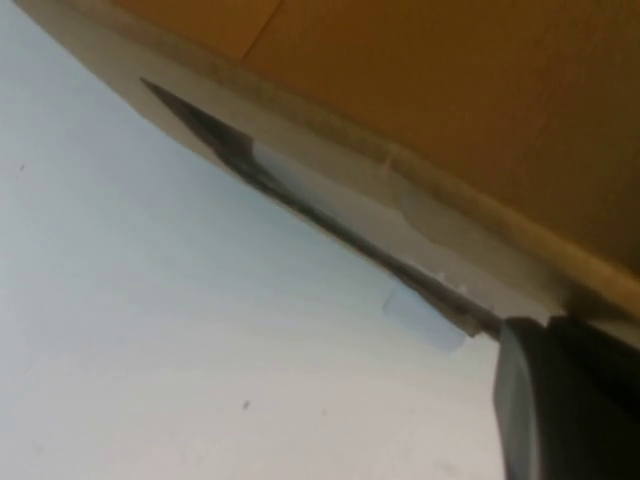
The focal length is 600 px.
The z-distance from the camera to the surface at (447, 329) is 36 centimeters.
The z-distance from the camera to the surface at (136, 347) is 39 centimeters.
The z-distance from the camera to the surface at (271, 243) is 40 centimeters.
The z-distance from the camera to the surface at (271, 370) is 37 centimeters.
